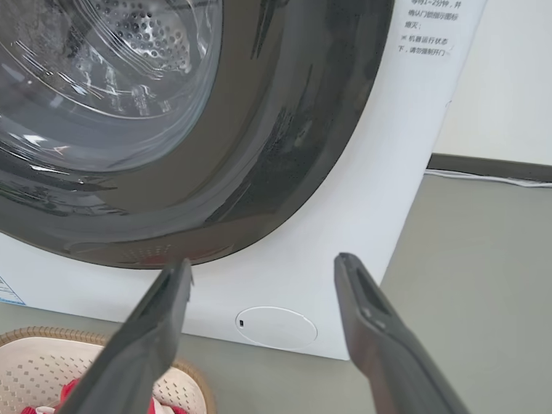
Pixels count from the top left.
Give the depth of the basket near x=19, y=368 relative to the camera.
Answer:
Looking through the camera, the basket near x=19, y=368 is about 15.8 in away.
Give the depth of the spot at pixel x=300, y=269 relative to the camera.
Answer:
Looking through the camera, the spot at pixel x=300, y=269 is about 14.6 in away.
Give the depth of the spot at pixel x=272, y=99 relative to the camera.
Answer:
Looking through the camera, the spot at pixel x=272, y=99 is about 8.1 in away.
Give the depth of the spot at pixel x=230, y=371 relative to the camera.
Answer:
Looking through the camera, the spot at pixel x=230, y=371 is about 19.5 in away.
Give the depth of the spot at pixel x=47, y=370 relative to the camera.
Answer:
Looking through the camera, the spot at pixel x=47, y=370 is about 16.8 in away.
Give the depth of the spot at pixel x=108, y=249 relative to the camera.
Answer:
Looking through the camera, the spot at pixel x=108, y=249 is about 13.5 in away.
